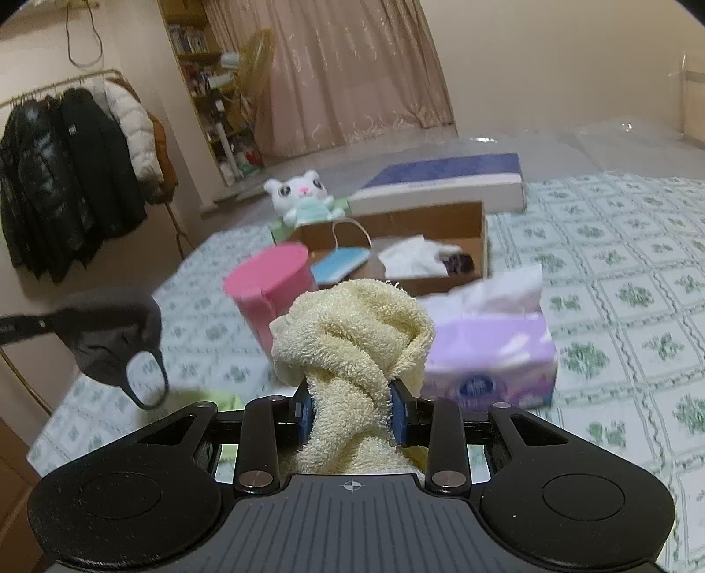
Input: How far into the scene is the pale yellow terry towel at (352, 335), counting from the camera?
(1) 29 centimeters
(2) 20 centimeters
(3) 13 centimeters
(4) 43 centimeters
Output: 3
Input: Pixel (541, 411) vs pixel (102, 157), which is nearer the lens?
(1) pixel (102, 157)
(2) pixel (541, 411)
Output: 2
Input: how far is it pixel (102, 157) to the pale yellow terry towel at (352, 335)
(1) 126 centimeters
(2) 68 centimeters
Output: 1
